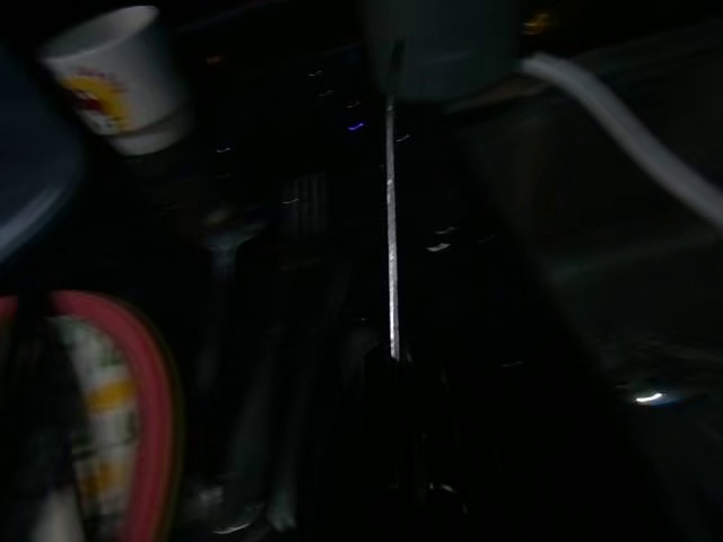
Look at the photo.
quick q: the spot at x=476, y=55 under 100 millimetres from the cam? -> no
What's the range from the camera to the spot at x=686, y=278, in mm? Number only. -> 425
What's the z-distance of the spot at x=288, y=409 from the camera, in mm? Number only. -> 192
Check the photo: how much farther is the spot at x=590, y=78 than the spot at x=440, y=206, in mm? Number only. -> 73
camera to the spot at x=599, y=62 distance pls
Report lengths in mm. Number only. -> 338
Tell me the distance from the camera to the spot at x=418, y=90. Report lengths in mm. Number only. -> 320
